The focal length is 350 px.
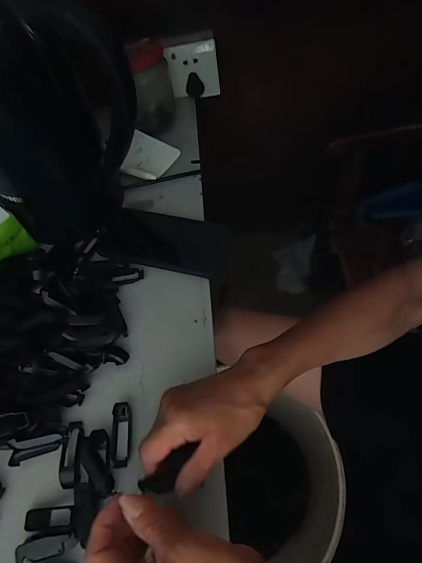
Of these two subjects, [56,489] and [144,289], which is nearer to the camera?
[56,489]

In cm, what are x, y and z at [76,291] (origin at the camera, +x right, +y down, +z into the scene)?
(-15.4, 1.1, 40.3)

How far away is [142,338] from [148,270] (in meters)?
0.086

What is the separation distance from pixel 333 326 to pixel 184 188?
11.10 inches

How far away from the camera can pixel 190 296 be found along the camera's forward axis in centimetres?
40.8

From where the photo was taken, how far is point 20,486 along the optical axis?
322 mm

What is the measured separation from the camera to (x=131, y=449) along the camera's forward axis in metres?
0.333

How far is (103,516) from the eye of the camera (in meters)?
0.257

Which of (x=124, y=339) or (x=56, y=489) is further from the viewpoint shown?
(x=124, y=339)

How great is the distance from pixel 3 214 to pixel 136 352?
0.223 m

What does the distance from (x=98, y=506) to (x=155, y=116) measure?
0.519m

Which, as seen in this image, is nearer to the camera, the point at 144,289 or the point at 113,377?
the point at 113,377

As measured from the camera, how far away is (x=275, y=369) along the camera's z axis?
30.4 centimetres

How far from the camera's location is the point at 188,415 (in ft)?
0.885

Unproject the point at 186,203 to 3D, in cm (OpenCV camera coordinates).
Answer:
(-3.4, -10.7, 48.7)

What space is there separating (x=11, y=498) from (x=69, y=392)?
0.099 meters

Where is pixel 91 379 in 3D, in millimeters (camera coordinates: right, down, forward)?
(-124, 102, 366)

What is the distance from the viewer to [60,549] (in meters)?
0.287

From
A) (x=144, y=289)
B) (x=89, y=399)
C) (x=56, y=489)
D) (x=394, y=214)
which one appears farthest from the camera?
(x=394, y=214)

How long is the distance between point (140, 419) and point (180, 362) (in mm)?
68

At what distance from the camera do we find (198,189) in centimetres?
49.6

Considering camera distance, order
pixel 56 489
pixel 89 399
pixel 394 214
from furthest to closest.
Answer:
pixel 394 214
pixel 89 399
pixel 56 489

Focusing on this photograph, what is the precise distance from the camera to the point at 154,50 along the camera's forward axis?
1.607 ft
